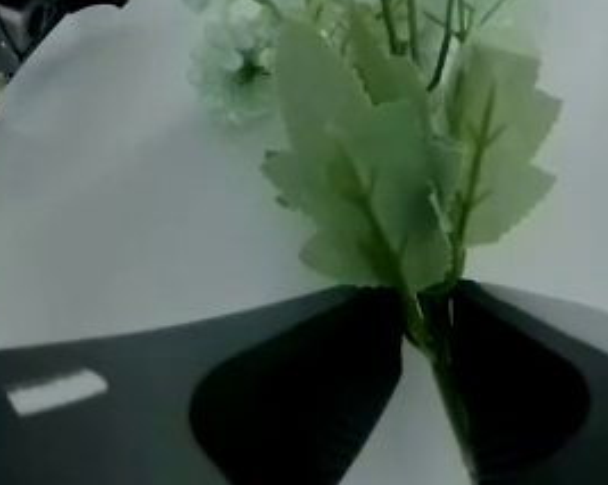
- far object point 176,80 vs point 263,267: point 176,80
- far object point 568,224 vs point 135,290: point 135,290
- distance camera to point 401,174: 8.6 cm
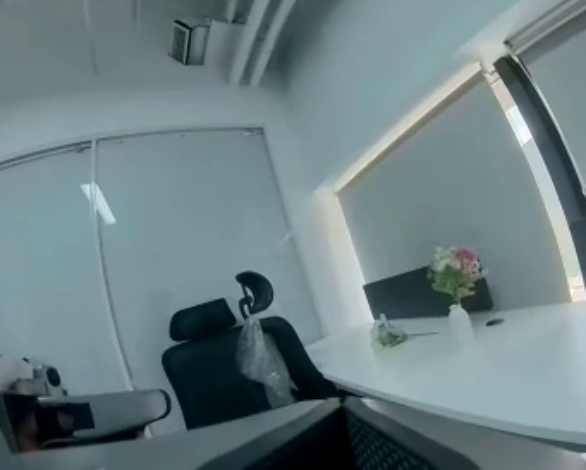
- far object point 287,111 vs point 179,401: point 287,111
- distance camera to point 208,166: 173.8 cm
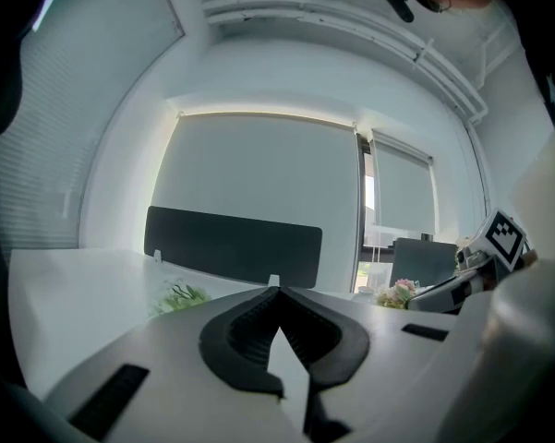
- distance camera to point 274,126: 74.8 cm
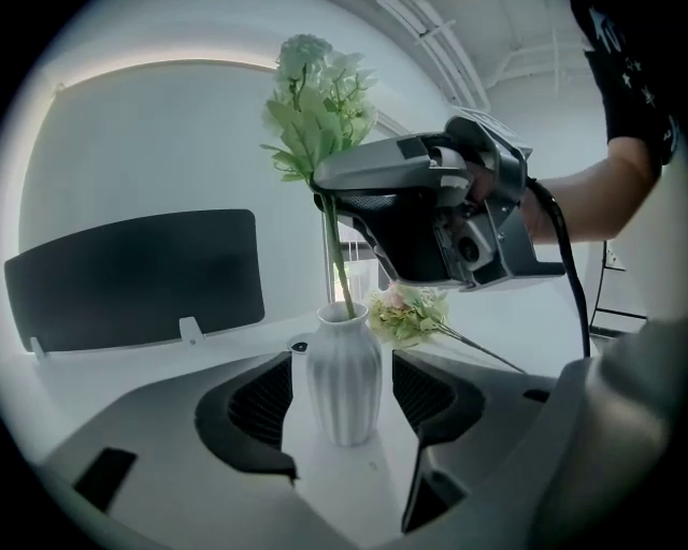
- distance camera to point 254,175: 42.0 cm
